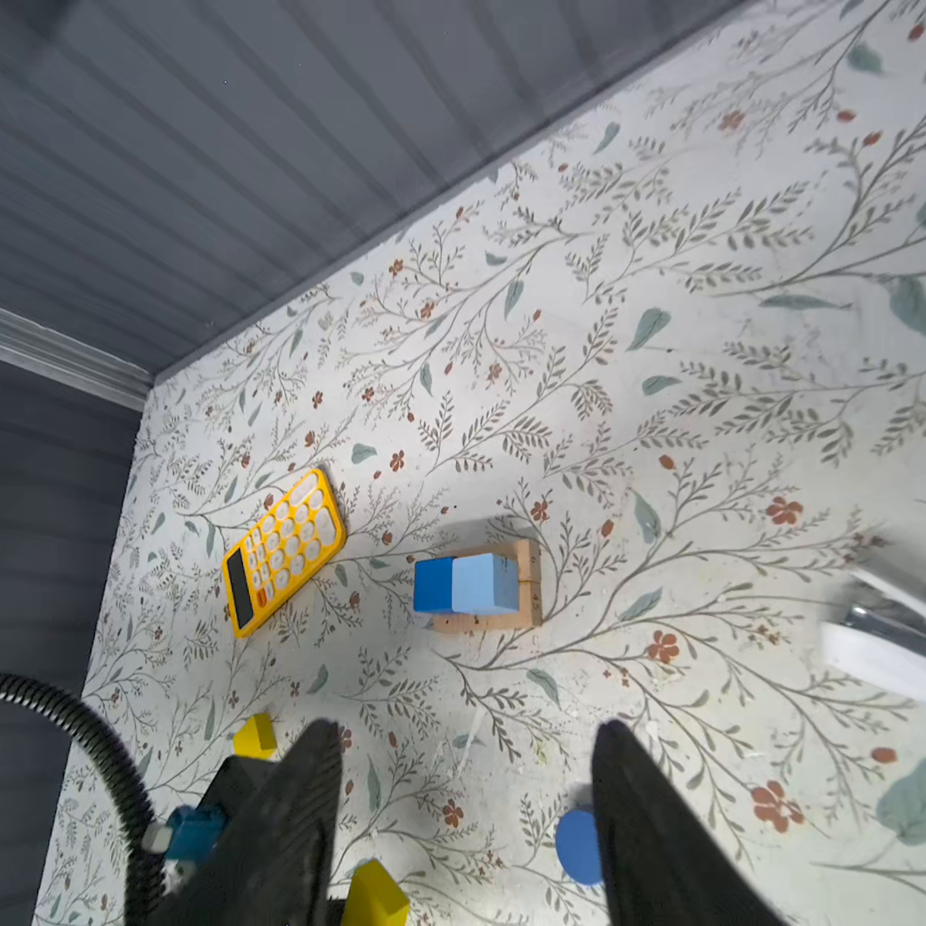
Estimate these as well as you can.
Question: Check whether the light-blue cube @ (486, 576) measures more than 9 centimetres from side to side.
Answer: No

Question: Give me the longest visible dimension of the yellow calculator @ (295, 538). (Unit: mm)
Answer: 139

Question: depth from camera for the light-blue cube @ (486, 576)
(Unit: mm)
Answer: 301

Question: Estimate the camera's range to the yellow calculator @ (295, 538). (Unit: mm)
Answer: 461

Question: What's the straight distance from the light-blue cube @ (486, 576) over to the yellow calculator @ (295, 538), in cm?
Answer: 22.9

